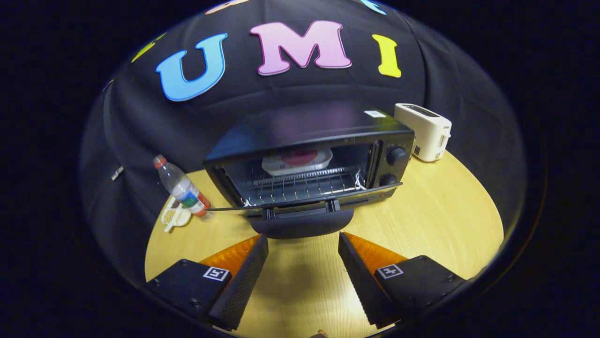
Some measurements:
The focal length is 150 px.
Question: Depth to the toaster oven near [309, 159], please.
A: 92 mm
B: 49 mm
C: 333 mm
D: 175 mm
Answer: C

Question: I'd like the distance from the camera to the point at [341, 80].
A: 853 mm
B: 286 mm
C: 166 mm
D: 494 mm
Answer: D

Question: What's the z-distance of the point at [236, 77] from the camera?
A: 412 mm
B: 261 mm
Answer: A

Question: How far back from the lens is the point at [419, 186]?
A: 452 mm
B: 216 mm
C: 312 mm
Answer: C

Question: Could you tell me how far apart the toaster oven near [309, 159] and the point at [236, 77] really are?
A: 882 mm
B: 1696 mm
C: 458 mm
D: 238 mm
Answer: C

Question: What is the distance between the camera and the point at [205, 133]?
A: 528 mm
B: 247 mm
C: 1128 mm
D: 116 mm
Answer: A

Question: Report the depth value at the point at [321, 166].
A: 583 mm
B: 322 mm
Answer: B

